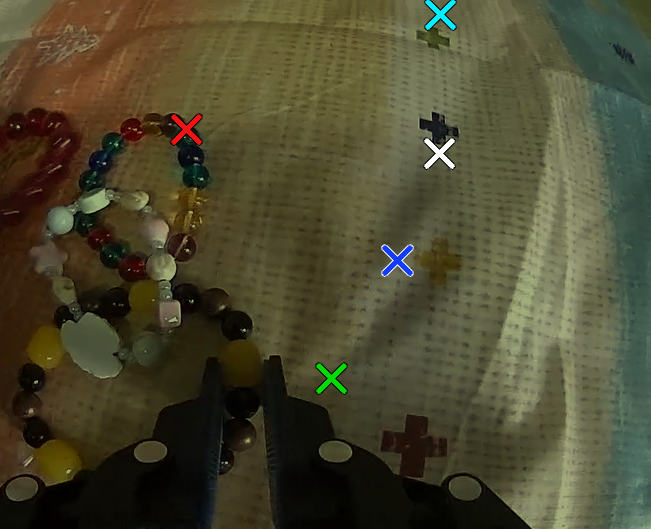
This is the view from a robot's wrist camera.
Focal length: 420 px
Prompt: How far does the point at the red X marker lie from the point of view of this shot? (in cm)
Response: 14.4

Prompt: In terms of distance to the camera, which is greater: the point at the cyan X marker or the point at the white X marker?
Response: point at the cyan X marker

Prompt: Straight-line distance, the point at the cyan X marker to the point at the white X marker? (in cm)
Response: 9.8

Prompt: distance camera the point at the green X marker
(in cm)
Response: 11.8

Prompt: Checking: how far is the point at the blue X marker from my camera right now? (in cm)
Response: 13.2

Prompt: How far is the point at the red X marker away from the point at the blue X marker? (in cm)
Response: 9.0

